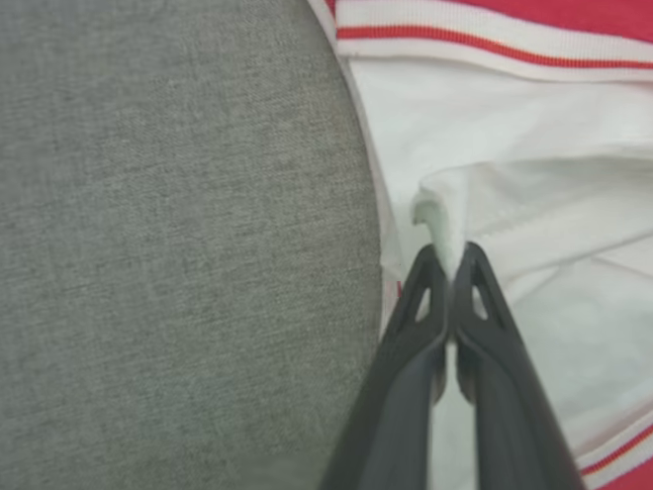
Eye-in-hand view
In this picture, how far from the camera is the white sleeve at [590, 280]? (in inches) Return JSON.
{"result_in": 4.9}
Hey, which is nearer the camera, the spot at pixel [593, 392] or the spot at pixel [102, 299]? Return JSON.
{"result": "spot at pixel [593, 392]"}
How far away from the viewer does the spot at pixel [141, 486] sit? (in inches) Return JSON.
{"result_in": 5.8}
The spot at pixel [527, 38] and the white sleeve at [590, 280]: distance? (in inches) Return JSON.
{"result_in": 3.1}
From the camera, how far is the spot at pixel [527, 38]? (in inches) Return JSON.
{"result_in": 5.5}
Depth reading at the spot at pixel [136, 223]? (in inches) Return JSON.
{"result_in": 5.9}
